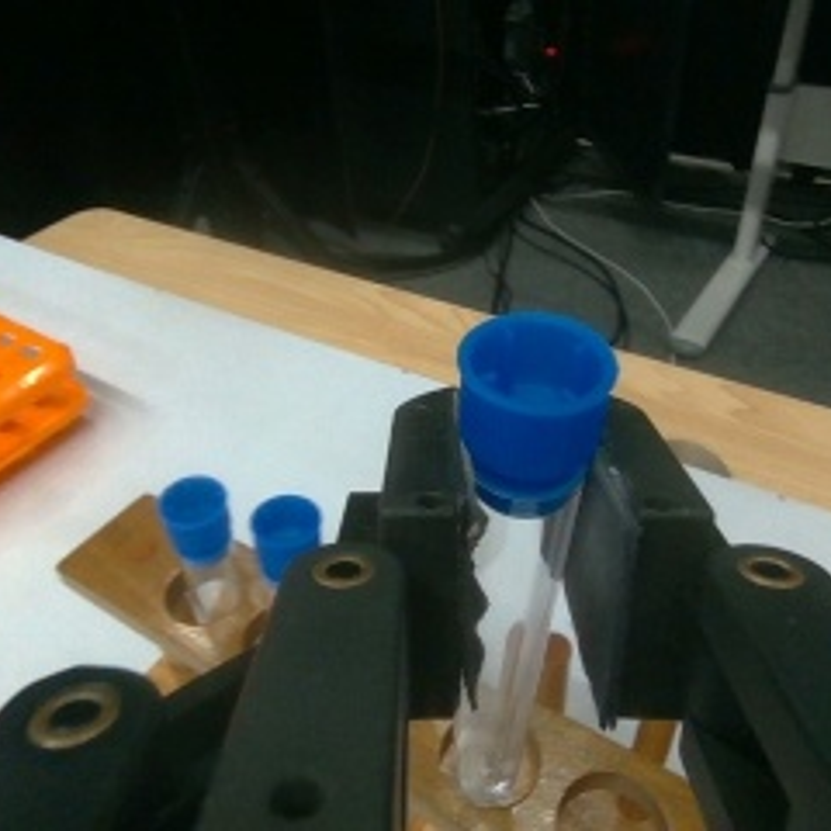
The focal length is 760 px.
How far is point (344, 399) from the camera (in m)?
0.404
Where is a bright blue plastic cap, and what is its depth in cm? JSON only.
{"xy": [289, 517], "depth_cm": 17.4}
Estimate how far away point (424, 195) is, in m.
1.611
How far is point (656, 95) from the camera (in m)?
1.526
